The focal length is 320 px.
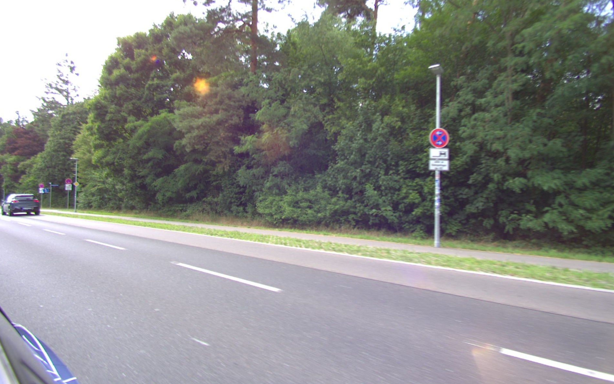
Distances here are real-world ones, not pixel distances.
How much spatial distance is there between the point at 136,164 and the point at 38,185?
3418 cm

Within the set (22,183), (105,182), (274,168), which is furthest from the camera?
(22,183)

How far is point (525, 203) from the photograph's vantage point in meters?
11.9

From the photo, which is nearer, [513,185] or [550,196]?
[513,185]

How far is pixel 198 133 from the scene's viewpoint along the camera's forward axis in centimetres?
1876

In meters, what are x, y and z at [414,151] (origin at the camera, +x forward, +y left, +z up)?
(16.04, -5.27, 1.96)

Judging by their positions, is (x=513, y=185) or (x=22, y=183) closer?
(x=513, y=185)

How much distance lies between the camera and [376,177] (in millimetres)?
14178

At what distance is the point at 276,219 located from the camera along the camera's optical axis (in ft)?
54.0

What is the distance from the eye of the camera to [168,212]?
24695mm

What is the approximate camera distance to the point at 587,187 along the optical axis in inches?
398

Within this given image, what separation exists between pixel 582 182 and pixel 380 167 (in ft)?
22.1

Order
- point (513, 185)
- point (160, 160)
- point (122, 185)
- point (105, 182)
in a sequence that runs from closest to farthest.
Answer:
point (513, 185), point (160, 160), point (122, 185), point (105, 182)

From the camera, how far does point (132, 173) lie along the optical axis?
83.4 feet

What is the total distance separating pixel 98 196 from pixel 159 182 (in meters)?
15.4

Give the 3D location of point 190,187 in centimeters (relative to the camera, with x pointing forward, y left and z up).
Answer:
(2532, 922, 34)

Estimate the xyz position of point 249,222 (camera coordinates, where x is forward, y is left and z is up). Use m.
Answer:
(19.09, 3.41, -1.74)

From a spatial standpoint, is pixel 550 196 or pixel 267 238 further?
pixel 550 196

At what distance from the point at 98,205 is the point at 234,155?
2216 centimetres

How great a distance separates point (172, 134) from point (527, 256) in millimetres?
26325

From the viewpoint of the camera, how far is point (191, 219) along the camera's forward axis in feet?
73.2

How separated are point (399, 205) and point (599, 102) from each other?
907 cm

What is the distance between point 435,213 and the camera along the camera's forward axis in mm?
12667
